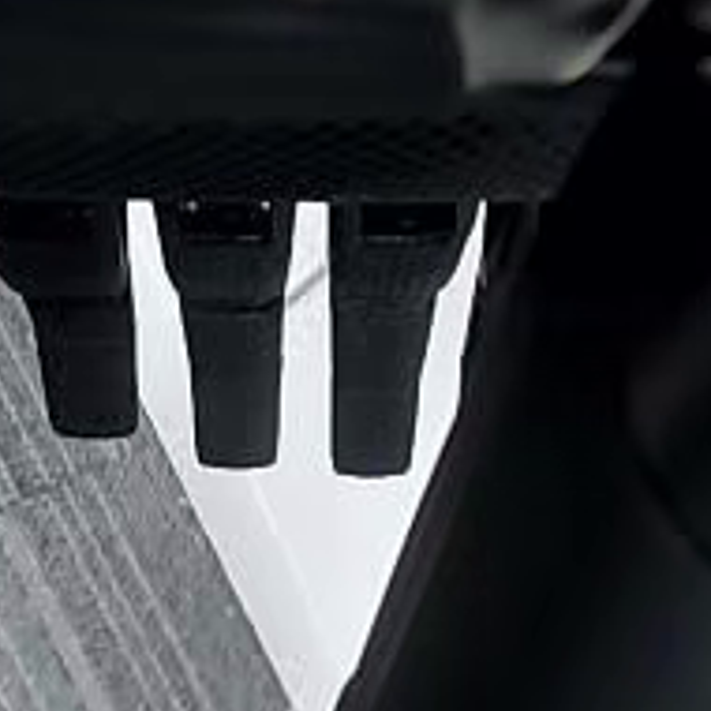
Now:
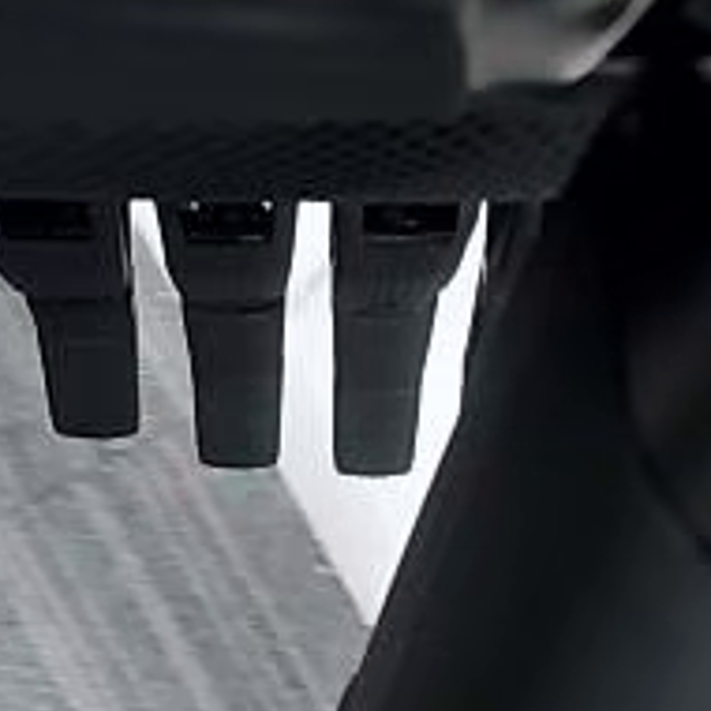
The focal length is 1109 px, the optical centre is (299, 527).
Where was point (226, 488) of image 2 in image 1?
[144, 526]
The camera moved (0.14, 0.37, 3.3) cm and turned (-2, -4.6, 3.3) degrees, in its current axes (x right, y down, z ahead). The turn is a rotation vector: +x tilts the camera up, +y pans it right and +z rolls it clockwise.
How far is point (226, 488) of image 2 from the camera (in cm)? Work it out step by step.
In image 1: (144, 526)
Lens distortion: small
Without the rotation = (144, 526) rotated by (2, 4.6, -3.3) degrees = (233, 494)
Disparity in x = 233 − 226 = 7 px, too small to triangulate
Estimated depth ≈ 60.8 cm
